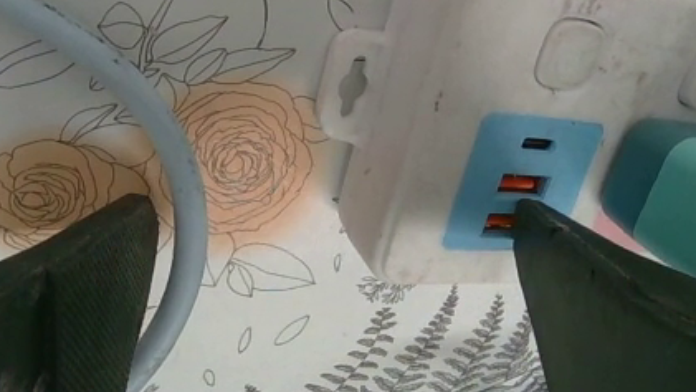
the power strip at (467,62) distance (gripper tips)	5 cm
